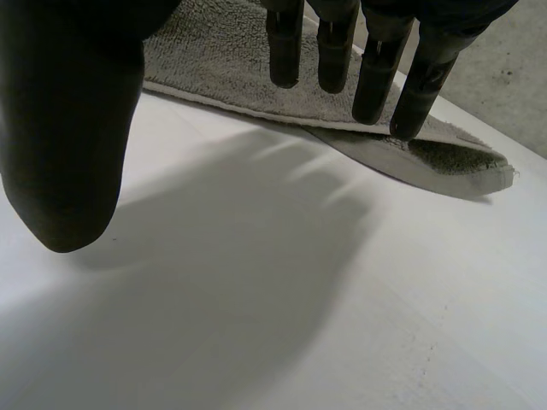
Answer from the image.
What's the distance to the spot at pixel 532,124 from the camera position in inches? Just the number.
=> 20.7
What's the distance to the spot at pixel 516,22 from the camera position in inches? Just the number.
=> 19.7
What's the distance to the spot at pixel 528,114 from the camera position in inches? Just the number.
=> 20.7
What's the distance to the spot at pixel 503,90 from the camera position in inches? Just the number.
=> 21.0
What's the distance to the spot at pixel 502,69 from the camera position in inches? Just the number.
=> 20.7
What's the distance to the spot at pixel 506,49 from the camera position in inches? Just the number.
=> 20.3
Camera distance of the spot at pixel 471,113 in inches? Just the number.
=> 22.4
